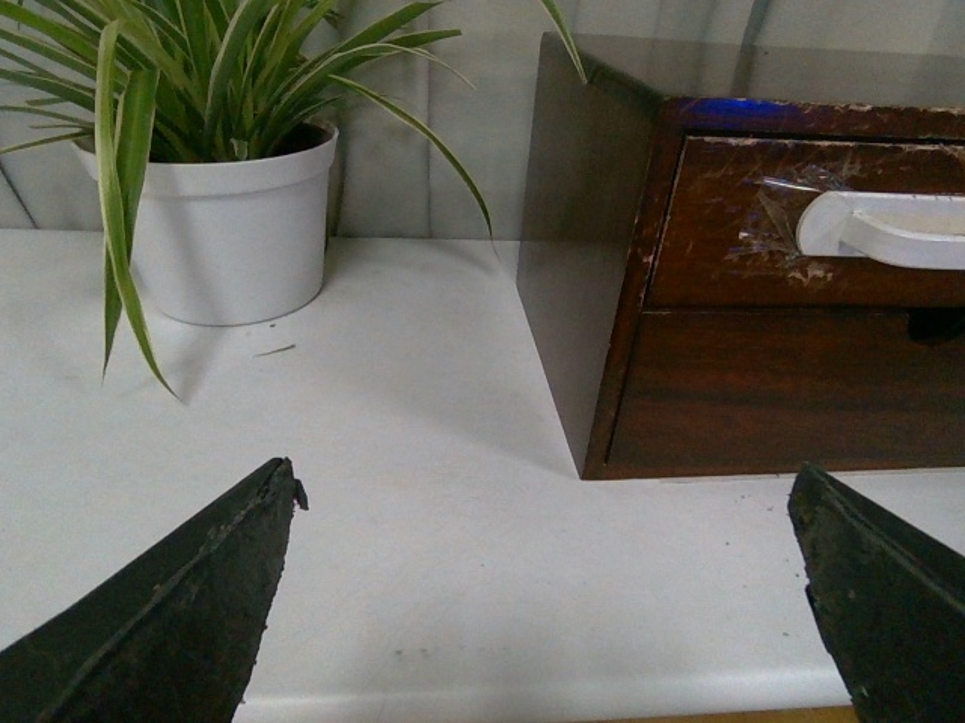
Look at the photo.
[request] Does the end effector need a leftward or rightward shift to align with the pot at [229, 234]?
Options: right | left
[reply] left
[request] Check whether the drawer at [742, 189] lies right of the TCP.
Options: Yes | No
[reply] Yes
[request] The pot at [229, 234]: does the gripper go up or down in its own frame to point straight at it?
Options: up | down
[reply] down
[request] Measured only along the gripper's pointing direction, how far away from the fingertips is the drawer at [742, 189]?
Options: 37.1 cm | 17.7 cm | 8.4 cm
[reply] 17.7 cm
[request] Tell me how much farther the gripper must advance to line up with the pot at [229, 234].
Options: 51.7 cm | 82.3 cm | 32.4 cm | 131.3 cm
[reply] 32.4 cm
